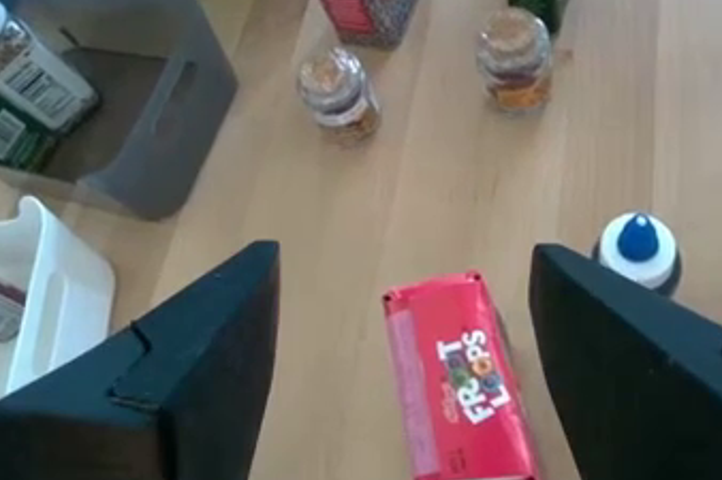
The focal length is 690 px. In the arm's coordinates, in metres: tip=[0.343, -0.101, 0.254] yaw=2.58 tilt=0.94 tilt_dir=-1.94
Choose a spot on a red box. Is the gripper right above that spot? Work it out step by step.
Red box: pixel (468, 436)
Going straight down, the gripper lands at: (482, 429)
Offset right in the image ≈ -0.004 m
Offset up in the image ≈ -0.001 m
Image right, in the arm's axes = (cos(yaw), sin(yaw)) = (cos(2.58), sin(2.58)) = (-0.846, 0.533)
Image up, in the arm's axes = (-sin(yaw), cos(yaw)) = (-0.533, -0.846)
Move = offset right × image right + offset up × image up = -0.004 × (-0.846, 0.533) + (-0.001) × (-0.533, -0.846) = (0.004, -0.001) m
Goal = tip + move = (0.343, -0.101) + (0.004, -0.001) = (0.347, -0.102) m
Distance to move = √(0.004² + (-0.001)²) = 0.004 m
Lined up (within 0.02 m)? 0.004 < 0.02, so yes
